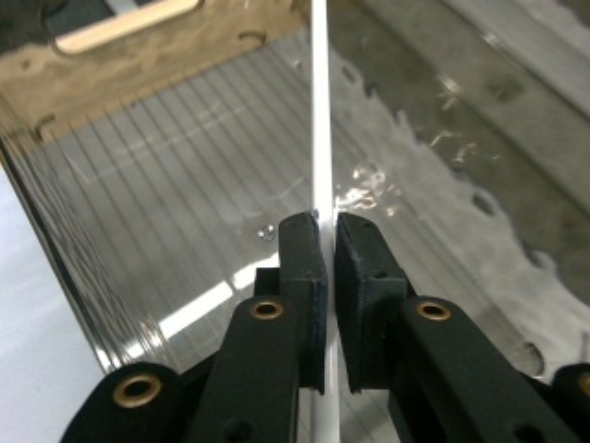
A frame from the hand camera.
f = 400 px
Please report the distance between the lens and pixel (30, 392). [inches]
Measured from the camera, pixel (30, 392) is 6.6 in away.
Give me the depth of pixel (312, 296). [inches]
The photo places pixel (312, 296) at a depth of 3.1 in.
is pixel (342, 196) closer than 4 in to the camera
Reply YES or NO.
NO.
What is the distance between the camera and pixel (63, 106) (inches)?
The photo places pixel (63, 106) at a depth of 8.7 in.
